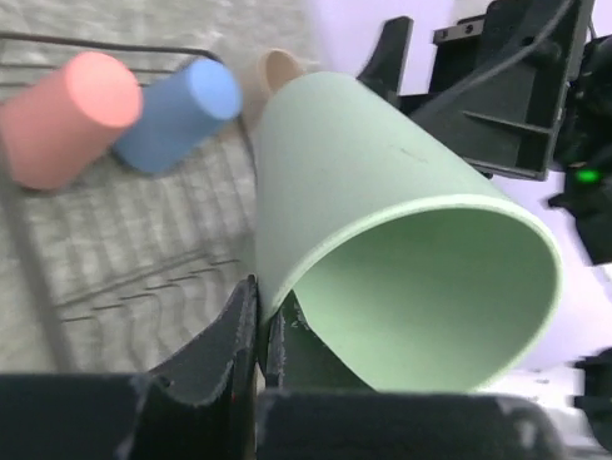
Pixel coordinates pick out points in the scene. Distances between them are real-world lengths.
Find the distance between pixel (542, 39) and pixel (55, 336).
Straight line: 0.449 m.
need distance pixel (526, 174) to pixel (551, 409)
About 0.366 m, straight-line.
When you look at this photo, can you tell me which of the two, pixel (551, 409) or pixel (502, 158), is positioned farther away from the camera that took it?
Pixel (551, 409) is further.
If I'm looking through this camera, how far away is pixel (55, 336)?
It's roughly 0.448 m from the lens.
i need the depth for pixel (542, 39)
It's roughly 0.233 m from the lens.
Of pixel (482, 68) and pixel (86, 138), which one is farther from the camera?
Pixel (86, 138), by depth.
